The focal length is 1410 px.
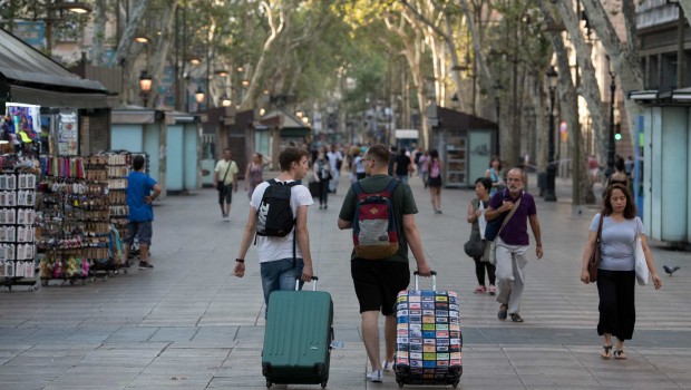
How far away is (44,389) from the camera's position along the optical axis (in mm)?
9258

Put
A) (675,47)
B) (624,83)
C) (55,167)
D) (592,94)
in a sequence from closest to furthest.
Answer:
(55,167) < (624,83) < (592,94) < (675,47)

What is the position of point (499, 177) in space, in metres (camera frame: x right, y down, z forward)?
(2.38, -0.27, 21.73)

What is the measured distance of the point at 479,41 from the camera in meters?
48.0

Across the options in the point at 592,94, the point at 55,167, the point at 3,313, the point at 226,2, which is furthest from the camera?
the point at 226,2

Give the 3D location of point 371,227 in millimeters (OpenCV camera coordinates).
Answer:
(174, 219, 9383)

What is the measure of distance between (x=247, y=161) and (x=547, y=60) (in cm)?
1301

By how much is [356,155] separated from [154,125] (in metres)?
7.71

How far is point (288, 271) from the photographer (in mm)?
9773

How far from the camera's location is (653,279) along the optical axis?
424 inches

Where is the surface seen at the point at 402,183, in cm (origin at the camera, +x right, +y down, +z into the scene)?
(39, -8, 959)

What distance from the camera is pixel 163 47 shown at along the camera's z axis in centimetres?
4372

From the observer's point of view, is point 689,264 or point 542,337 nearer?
point 542,337

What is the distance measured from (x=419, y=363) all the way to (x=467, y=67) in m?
43.4

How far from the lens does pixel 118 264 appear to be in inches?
688

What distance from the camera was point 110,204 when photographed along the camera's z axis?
17859mm

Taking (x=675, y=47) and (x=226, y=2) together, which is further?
(x=226, y=2)

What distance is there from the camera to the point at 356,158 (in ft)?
132

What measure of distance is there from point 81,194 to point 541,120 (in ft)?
124

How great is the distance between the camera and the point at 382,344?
1153cm

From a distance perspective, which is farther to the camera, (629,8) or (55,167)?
(629,8)

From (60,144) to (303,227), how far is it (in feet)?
43.0

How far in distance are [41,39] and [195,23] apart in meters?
15.4
